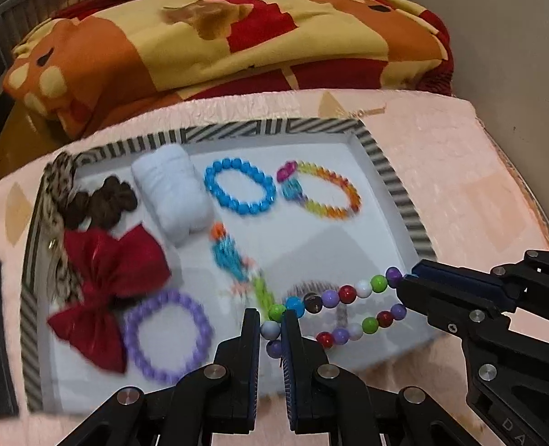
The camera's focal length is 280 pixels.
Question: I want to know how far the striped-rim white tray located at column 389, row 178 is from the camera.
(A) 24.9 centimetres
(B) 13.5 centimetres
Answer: (A)

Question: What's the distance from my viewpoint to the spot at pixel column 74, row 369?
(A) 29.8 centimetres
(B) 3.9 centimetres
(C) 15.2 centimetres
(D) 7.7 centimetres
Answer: (C)

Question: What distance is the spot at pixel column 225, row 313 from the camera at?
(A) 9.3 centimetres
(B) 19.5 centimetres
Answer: (B)

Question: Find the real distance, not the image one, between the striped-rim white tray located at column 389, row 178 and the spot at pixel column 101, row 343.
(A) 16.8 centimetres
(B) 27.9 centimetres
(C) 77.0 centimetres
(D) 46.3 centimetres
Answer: (B)

